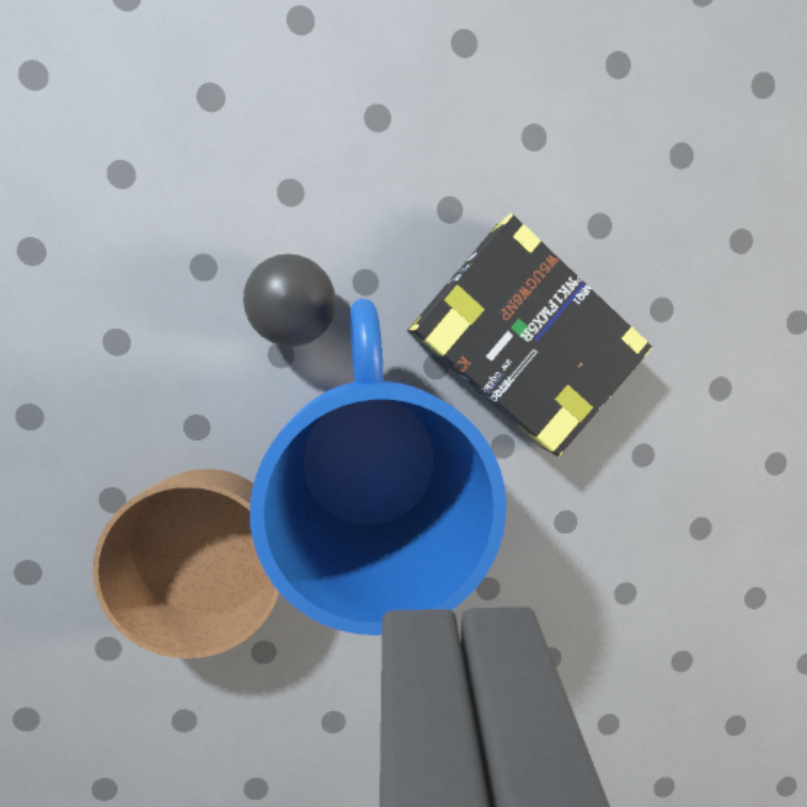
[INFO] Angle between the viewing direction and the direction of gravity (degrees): 9 deg
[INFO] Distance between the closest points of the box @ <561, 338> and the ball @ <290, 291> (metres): 0.035 meters
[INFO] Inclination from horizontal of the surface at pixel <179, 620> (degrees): 85 deg
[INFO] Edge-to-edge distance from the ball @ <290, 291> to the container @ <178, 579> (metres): 0.064 meters
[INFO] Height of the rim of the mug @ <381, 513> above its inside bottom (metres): 0.084 meters
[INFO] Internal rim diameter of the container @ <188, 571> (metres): 0.073 meters
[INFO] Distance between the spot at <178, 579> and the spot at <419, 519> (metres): 0.120 meters
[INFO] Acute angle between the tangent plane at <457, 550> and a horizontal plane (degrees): 88 deg
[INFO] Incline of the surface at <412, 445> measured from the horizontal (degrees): 0 deg
